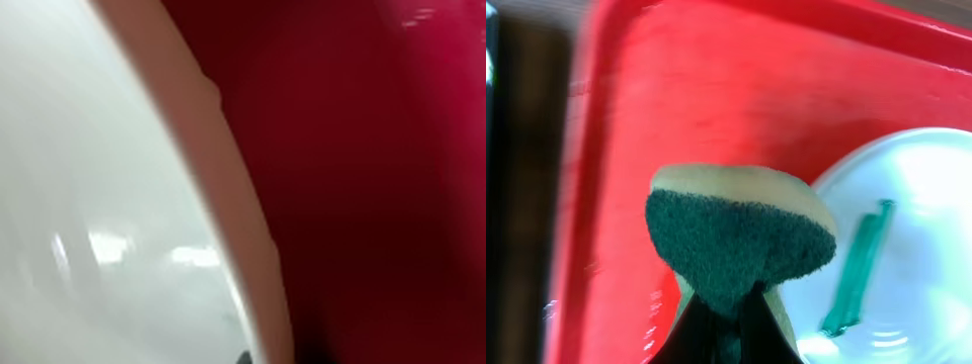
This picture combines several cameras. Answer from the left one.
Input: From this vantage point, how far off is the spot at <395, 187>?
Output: approximately 8.3 centimetres
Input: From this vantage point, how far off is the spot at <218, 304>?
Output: approximately 9.7 centimetres
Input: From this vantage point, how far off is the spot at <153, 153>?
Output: approximately 9.1 centimetres
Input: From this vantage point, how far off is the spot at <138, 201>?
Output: approximately 9.6 centimetres
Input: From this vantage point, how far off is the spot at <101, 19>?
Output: approximately 8.1 centimetres
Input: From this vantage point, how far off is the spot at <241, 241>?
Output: approximately 8.6 centimetres
